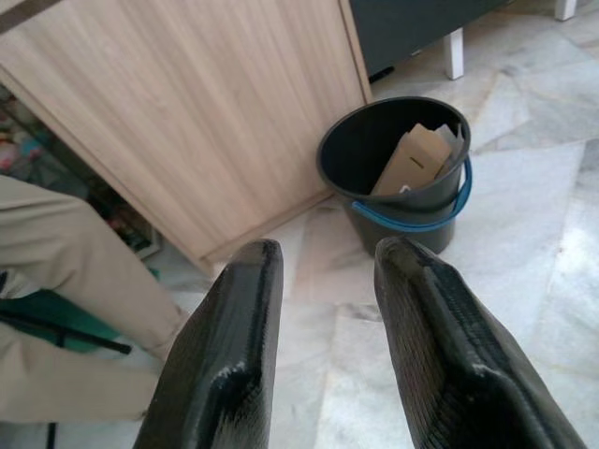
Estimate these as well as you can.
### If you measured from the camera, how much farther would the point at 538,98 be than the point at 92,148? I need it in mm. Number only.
334

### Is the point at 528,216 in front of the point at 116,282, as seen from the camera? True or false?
False

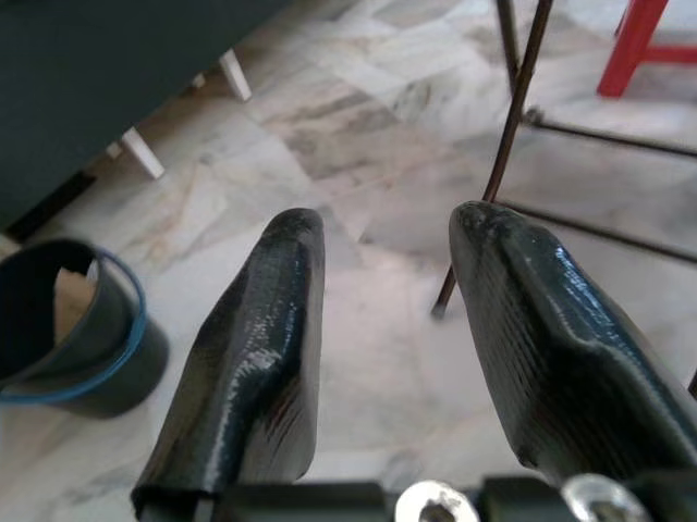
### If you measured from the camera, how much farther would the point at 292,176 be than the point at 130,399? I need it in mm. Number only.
325

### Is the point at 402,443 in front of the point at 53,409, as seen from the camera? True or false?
True

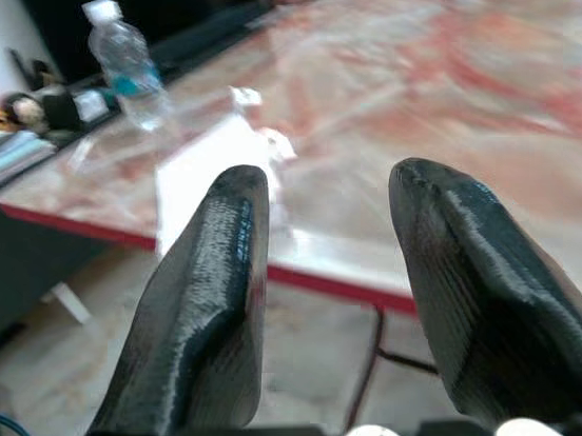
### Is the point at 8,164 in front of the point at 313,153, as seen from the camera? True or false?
False

